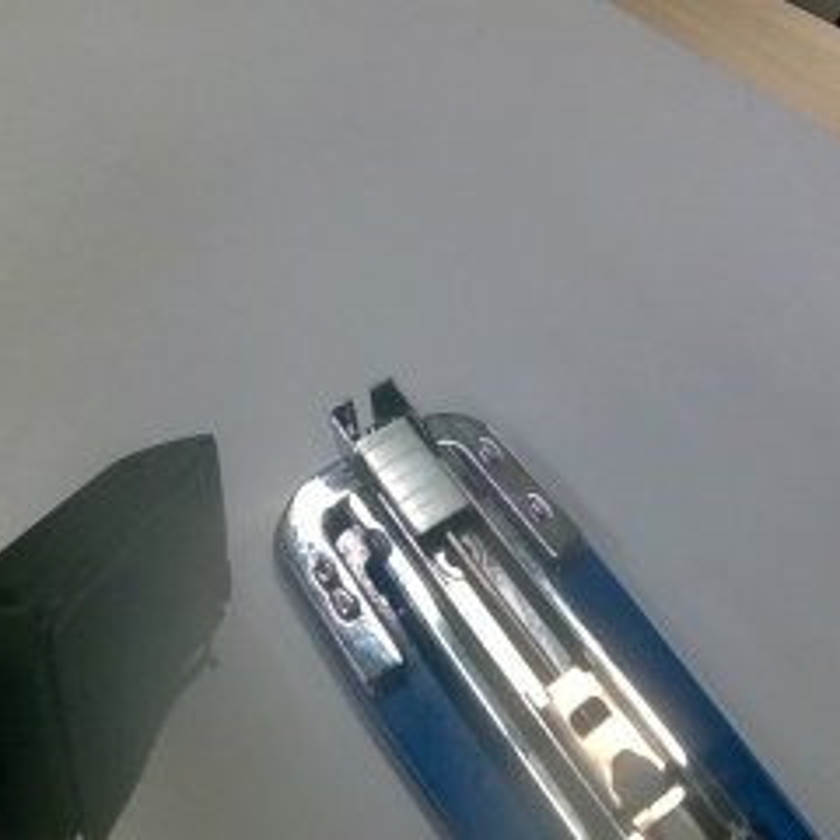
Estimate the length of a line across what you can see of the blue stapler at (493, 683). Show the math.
Actual span ≈ 5.4 cm
Endpoints: (396, 759), (620, 585)
Apparent span = √((620 - 396)² + (759 - 585)²) = 284 px
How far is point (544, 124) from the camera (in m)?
0.266
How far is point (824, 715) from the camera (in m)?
0.152
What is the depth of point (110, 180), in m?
0.250
